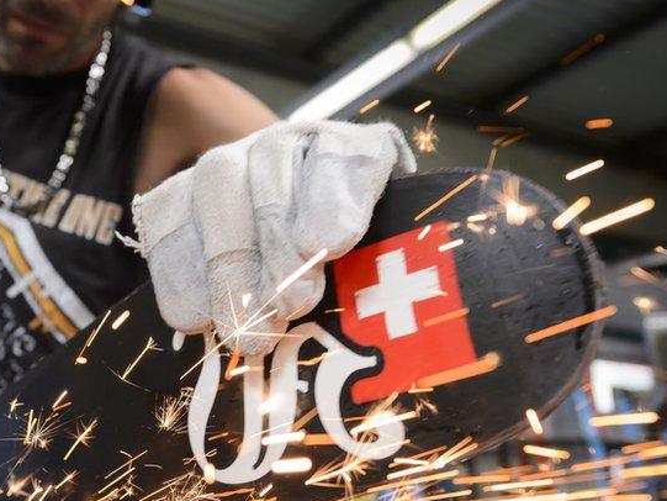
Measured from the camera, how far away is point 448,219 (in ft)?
2.24

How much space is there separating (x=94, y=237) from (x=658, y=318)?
472cm

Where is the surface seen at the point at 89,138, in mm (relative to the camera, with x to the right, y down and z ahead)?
(-423, -193, 1310)

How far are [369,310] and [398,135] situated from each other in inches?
6.3

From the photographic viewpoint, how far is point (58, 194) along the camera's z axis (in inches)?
50.1

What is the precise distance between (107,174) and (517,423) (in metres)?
0.87

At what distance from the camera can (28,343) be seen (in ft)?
4.10

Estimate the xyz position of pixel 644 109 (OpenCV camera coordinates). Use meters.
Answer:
(1.76, -0.80, 4.54)

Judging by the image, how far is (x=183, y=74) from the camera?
1.33m

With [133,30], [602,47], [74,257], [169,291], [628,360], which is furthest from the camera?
[628,360]

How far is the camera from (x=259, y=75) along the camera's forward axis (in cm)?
367

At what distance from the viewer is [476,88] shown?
3.78 metres

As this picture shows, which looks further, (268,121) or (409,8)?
(409,8)

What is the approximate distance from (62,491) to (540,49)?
3.17 metres

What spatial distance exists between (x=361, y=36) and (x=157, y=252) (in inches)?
122

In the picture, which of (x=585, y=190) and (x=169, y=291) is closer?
(x=169, y=291)

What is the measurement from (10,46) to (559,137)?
301 cm

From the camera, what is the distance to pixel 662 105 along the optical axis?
433cm

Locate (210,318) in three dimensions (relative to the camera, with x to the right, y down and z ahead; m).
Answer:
(-0.12, 0.06, 0.73)

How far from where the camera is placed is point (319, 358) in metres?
0.71

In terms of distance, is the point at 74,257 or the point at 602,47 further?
the point at 602,47

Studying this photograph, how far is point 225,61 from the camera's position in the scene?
3.64m

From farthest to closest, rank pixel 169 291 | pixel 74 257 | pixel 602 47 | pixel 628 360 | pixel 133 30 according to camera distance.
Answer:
pixel 628 360, pixel 602 47, pixel 133 30, pixel 74 257, pixel 169 291
